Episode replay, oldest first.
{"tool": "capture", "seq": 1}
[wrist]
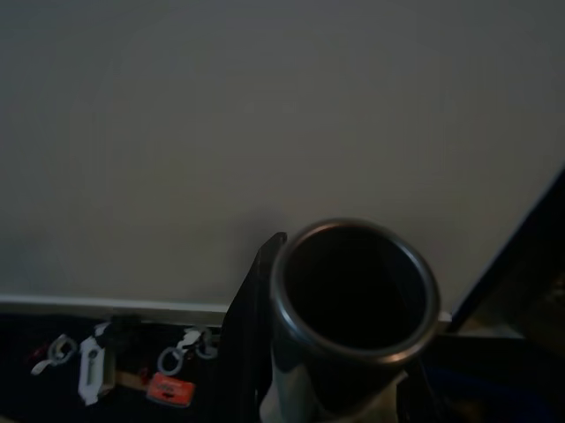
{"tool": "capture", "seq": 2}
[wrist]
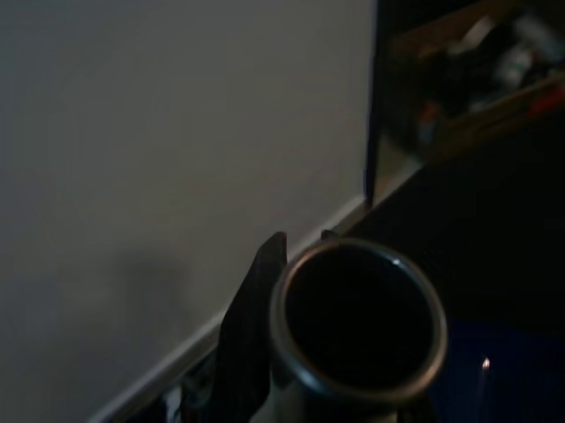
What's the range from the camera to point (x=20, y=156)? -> 0.214m
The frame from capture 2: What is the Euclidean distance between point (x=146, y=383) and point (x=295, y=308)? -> 0.598m
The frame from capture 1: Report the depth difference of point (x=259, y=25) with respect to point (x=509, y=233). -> -0.173m
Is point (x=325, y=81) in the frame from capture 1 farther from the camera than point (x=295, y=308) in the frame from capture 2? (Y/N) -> Y
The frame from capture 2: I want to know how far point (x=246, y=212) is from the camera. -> 0.425m
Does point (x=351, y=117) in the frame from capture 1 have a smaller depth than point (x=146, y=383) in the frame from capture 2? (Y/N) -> Y
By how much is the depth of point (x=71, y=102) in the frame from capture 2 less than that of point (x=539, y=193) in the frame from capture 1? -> 0.165m
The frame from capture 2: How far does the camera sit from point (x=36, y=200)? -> 0.240m
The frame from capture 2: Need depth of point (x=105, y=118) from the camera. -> 0.231m
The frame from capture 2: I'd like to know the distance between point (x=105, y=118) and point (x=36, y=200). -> 0.075m
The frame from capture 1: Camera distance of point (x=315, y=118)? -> 0.322m
